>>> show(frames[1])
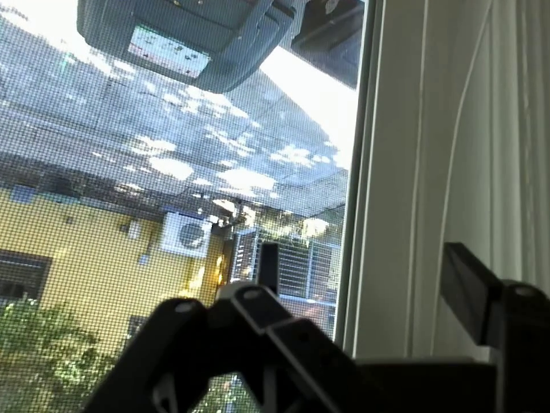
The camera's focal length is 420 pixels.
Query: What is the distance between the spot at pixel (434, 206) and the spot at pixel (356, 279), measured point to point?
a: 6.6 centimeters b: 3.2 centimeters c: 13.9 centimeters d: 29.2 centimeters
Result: a
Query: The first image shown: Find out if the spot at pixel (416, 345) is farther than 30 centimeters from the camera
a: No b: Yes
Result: a
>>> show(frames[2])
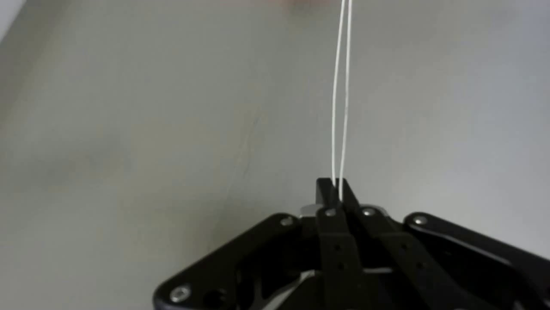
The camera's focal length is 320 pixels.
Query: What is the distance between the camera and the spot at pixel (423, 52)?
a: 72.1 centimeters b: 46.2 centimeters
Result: b
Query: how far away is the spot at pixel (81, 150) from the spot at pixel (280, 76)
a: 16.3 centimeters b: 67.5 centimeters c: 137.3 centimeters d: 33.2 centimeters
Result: d
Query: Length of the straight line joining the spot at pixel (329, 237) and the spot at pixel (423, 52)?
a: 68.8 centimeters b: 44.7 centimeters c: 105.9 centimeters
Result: b
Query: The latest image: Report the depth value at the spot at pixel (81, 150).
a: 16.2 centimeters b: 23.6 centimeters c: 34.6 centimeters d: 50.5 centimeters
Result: b
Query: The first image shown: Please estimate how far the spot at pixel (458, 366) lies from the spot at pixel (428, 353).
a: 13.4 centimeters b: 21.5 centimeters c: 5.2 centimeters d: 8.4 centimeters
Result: a
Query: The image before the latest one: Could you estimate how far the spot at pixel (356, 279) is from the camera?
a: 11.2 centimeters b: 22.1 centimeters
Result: b
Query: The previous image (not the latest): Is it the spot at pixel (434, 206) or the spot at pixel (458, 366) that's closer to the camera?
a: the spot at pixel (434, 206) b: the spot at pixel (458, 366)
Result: b
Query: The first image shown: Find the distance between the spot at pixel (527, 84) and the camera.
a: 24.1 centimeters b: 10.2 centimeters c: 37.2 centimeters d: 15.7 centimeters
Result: a
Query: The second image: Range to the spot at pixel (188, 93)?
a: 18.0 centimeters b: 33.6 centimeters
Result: b
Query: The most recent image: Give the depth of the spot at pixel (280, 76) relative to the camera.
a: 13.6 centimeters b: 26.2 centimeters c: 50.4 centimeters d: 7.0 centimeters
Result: c
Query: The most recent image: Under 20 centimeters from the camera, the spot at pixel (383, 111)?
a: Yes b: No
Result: b
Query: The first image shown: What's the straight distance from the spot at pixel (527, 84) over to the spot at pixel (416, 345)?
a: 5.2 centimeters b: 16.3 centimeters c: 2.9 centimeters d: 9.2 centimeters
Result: b
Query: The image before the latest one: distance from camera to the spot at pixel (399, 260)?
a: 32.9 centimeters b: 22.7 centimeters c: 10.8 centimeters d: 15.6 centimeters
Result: b
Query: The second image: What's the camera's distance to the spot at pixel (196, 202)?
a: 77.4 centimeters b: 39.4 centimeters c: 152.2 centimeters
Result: b
